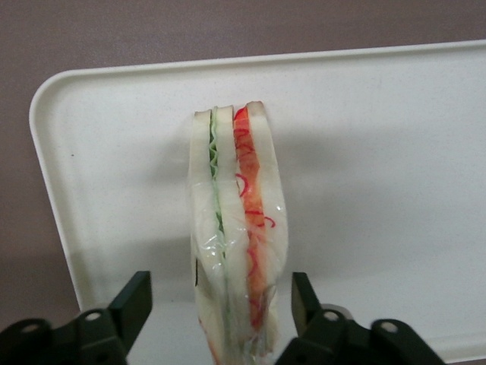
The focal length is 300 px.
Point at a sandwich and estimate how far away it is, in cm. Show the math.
Pixel: (239, 228)
Edge pixels: (191, 235), (287, 232)
Size in pixels = sqrt((287 - 191)^2 + (235 - 232)^2) = 96 px
Real size ≈ 5.0 cm
Distance from the camera = focal length * real size / size in pixels = 300 * 5.0 / 96 = 15.6 cm
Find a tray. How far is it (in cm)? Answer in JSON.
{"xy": [380, 137], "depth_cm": 21.5}
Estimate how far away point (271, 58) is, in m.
0.191
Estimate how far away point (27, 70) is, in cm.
18.7
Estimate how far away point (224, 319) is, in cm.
13.2
